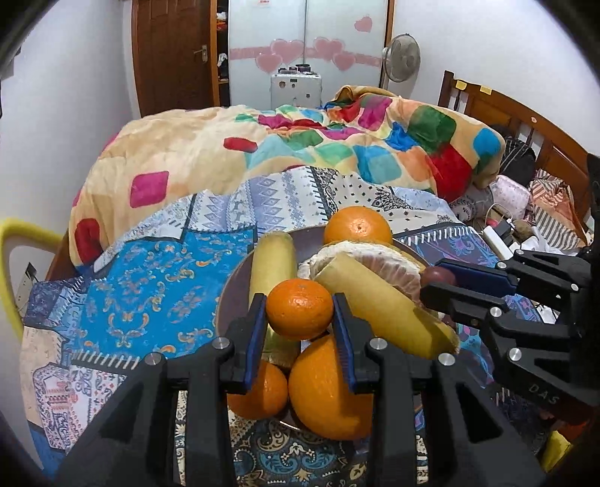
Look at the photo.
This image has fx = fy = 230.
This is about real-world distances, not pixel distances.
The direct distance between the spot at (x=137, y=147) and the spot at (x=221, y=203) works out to 31.7 cm.
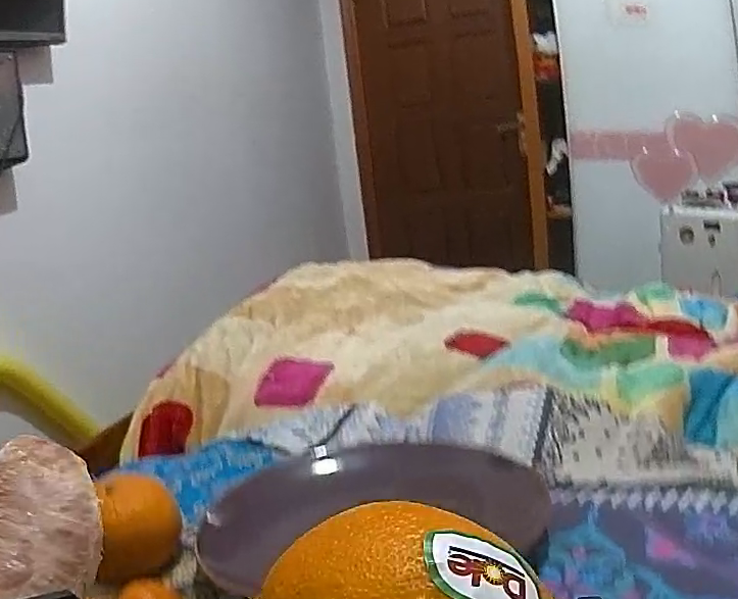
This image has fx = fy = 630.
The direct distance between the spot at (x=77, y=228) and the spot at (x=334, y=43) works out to 182.5 cm.
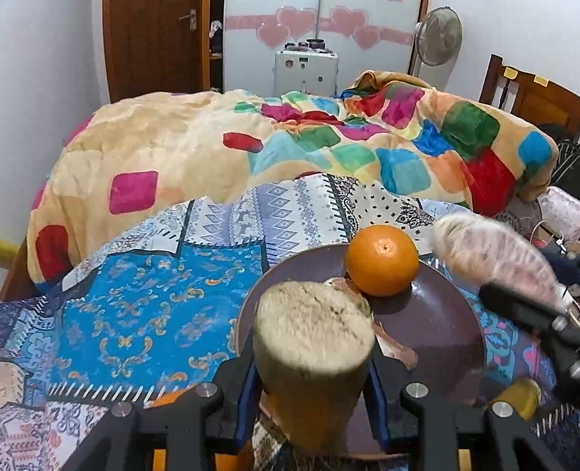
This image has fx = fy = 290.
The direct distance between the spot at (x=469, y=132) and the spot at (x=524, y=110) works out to 94.9 cm.
